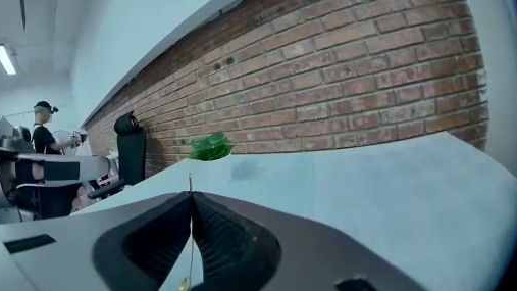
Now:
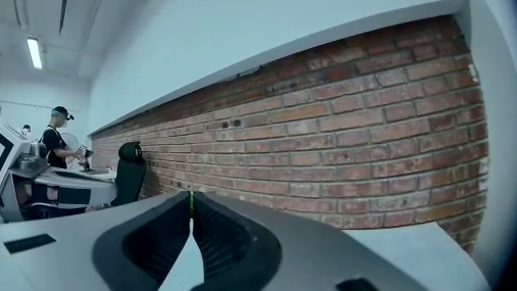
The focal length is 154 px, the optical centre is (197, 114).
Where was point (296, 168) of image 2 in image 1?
[299, 92]
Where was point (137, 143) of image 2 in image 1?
[130, 113]
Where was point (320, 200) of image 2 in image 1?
[330, 120]
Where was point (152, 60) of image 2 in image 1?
[127, 23]
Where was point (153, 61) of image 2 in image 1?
[128, 24]
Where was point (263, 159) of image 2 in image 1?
[264, 91]
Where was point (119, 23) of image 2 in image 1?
[84, 2]
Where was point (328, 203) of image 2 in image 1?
[339, 122]
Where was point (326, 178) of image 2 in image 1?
[332, 95]
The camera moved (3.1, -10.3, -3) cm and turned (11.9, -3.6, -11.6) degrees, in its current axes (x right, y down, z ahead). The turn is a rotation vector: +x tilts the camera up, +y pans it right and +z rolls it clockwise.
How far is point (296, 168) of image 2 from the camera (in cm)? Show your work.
Same point in image 1: (299, 92)
Lens distortion: too large to triangulate
Estimated depth ≈ 50.6 cm
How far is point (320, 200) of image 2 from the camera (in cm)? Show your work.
Same point in image 1: (330, 120)
Lens distortion: too large to triangulate
Estimated depth ≈ 42.0 cm
